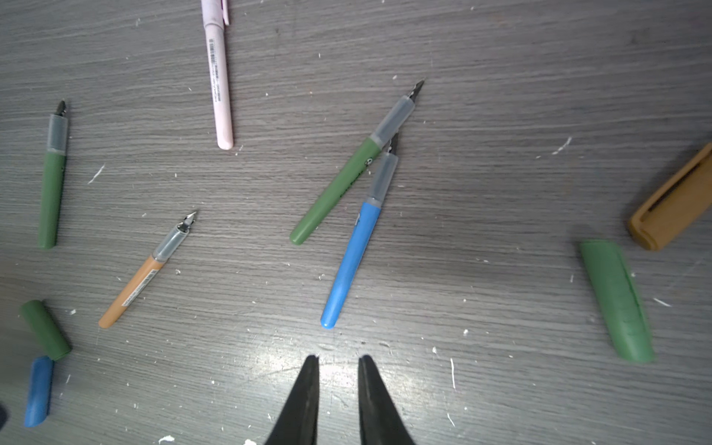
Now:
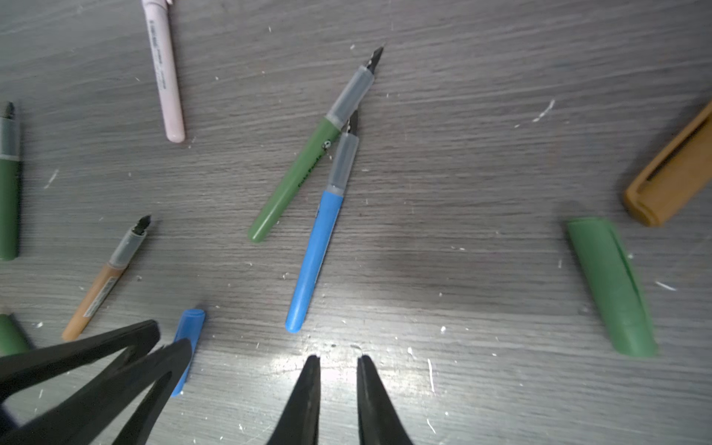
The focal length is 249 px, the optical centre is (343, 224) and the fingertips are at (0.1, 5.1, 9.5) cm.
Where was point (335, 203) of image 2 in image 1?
[374, 214]
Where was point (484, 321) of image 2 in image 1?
[503, 326]
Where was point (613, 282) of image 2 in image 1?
[617, 296]
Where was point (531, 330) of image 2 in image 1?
[544, 336]
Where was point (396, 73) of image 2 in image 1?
[433, 103]
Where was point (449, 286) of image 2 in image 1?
[473, 293]
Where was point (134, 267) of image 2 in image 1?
[173, 261]
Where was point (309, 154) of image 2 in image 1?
[352, 168]
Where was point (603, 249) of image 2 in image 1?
[610, 268]
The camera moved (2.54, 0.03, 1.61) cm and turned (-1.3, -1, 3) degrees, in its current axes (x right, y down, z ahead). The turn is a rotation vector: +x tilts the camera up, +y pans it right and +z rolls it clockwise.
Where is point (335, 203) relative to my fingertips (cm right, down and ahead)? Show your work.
In image 1: (374, 214)
Lens distortion: small
Without the rotation = (374, 214) rotated by (1.3, 1, -3) degrees = (378, 207)
Disparity in x = 378 - 335 = 43 px
Pixels from centre = 378 - 343 = 35 px
Depth = (focal length * move right - pixels from centre * move ahead) / disparity = (249 * 2.54 - 35 * 1.61) / 43 = (632.46 - 56.35) / 43 = 576.11 / 43 = 13.4 cm
Right of the camera = (x - centre x) * depth / focal length = (335 - 343) * 13.4 / 249 = -0.4 cm
Down from the camera = (y - centre y) * depth / focal length = (203 - 224) * 13.4 / 249 = -1.1 cm
Offset = (right, down, depth) - fingertips = (-0.4, -1.1, 13.4) - (0.1, 5.1, 9.5) = (-0.5, -6.2, 3.9) cm
Would closing now pinch that exact spot? no
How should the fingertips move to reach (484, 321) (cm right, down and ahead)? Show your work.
In image 1: (503, 326)
Lens distortion: small
Without the rotation = (503, 326) rotated by (1.3, 1, -3) degrees = (513, 312)
Disparity in x = 513 - 484 = 29 px
Pixels from centre = 513 - 343 = 170 px
Depth = (focal length * move right - pixels from centre * move ahead) / disparity = (249 * 2.54 - 170 * 1.61) / 29 = (632.46 - 273.7) / 29 = 358.76 / 29 = 12.4 cm
Right of the camera ~ 7.1 cm
Down from the camera ~ 4.5 cm
Offset = (right, down, depth) - fingertips = (7.1, 4.5, 12.4) - (0.1, 5.1, 9.5) = (7.0, -0.6, 2.9) cm
Would closing now pinch that exact spot? no
